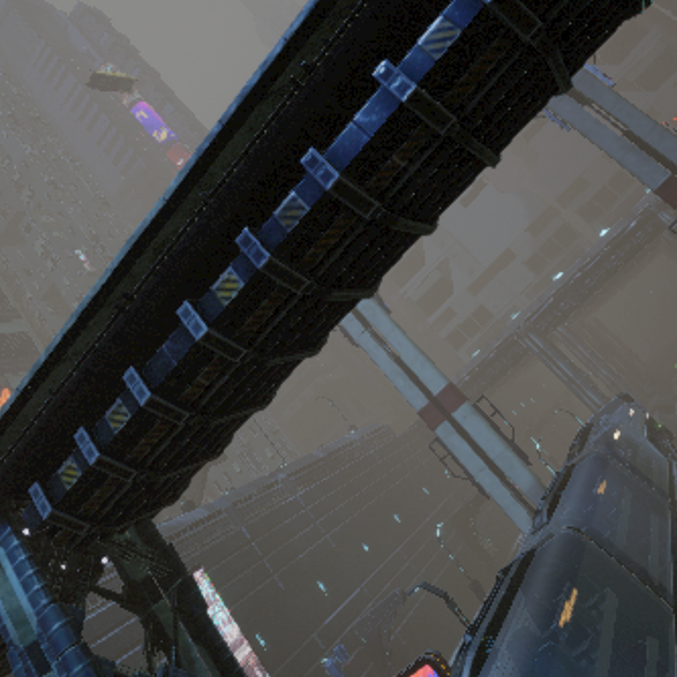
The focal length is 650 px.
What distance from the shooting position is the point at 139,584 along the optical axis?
12780 mm

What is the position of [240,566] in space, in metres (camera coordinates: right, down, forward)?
(-5.03, 10.86, 33.84)

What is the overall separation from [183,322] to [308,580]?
31.2 metres

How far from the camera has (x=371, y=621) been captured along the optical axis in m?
36.0

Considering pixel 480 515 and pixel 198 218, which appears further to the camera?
pixel 480 515

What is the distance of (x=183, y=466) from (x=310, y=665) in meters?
25.8

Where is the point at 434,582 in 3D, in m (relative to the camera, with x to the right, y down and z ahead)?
(5.72, 15.06, 45.54)

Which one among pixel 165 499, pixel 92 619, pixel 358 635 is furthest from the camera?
pixel 358 635

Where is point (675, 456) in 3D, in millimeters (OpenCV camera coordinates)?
(15141, 4991, 32789)

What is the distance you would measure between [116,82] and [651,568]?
50.8 meters

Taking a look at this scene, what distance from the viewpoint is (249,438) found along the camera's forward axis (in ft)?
231

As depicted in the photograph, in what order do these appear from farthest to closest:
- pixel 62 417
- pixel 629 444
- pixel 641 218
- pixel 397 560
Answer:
pixel 641 218 → pixel 397 560 → pixel 629 444 → pixel 62 417

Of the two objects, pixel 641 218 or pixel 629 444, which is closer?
pixel 629 444

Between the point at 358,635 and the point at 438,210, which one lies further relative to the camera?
the point at 358,635

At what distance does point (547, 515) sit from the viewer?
19.0m

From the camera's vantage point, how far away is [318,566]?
126ft

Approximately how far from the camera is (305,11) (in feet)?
22.6

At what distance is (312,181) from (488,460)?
2516 cm

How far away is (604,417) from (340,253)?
29.2m

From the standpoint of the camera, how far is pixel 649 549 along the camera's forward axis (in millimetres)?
21536

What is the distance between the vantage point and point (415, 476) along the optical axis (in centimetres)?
5420

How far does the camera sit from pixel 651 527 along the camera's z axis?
2173 cm

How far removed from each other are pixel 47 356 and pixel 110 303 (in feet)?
3.70
